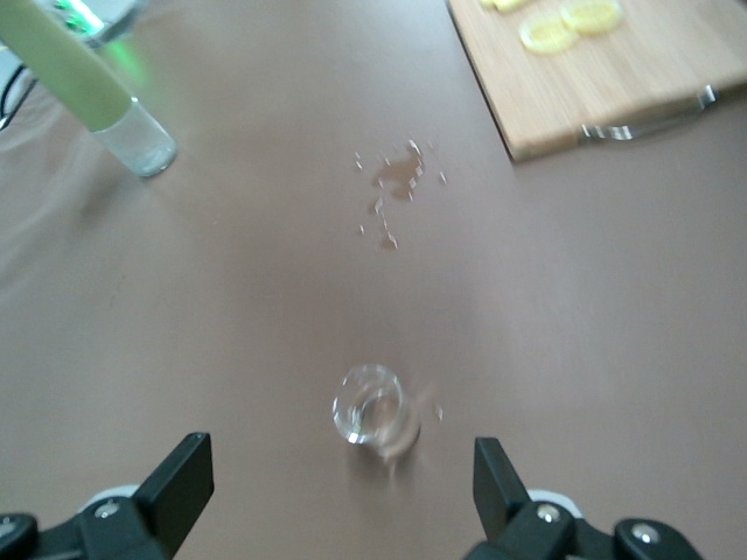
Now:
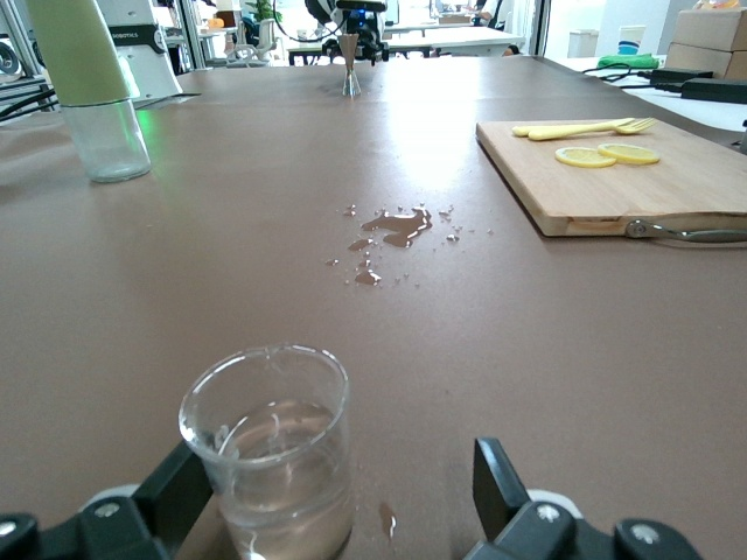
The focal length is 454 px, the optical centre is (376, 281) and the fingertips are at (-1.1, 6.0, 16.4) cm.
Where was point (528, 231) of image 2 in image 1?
[500, 156]
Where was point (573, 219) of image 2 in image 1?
[533, 144]
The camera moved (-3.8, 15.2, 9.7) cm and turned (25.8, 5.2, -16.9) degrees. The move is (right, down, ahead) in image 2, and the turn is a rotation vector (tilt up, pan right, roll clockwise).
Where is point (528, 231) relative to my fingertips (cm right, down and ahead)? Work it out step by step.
In image 1: (500, 156)
Lens distortion: small
Without the rotation = (500, 156) rotated by (-25.8, -5.2, 16.9) degrees = (456, 397)
Parallax in y = 397 - 231 = 166 px
Pixels from centre = 397 - 281 = 116 px
Depth = (focal length * move down - pixels from centre * move ahead) / parallax = (454 * 15.2 - 116 * 9.7) / 166 = (6900.8 - 1125.2) / 166 = 5775.6 / 166 = 34.8 cm
Right of the camera = (x - centre x) * depth / focal length = (528 - 376) * 34.8 / 454 = 11.7 cm
Down from the camera = (y - centre y) * depth / focal length = (231 - 281) * 34.8 / 454 = -3.8 cm
Offset = (right, down, depth) - fingertips = (11.7, -3.8, 34.8) - (-1.1, 6.0, 16.4) = (12.8, -9.8, 18.4) cm
Between the fingers? no
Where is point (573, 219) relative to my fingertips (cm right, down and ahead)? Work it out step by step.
In image 1: (533, 144)
Lens distortion: small
Without the rotation = (533, 144) rotated by (-25.8, -5.2, 16.9) degrees = (489, 395)
Parallax in y = 395 - 219 = 176 px
Pixels from centre = 395 - 281 = 114 px
Depth = (focal length * move down - pixels from centre * move ahead) / parallax = (454 * 15.2 - 114 * 9.7) / 176 = (6900.8 - 1105.8) / 176 = 5795 / 176 = 32.9 cm
Right of the camera = (x - centre x) * depth / focal length = (573 - 376) * 32.9 / 454 = 14.3 cm
Down from the camera = (y - centre y) * depth / focal length = (219 - 281) * 32.9 / 454 = -4.5 cm
Offset = (right, down, depth) - fingertips = (14.3, -4.5, 32.9) - (-1.1, 6.0, 16.4) = (15.4, -10.5, 16.5) cm
Between the fingers? no
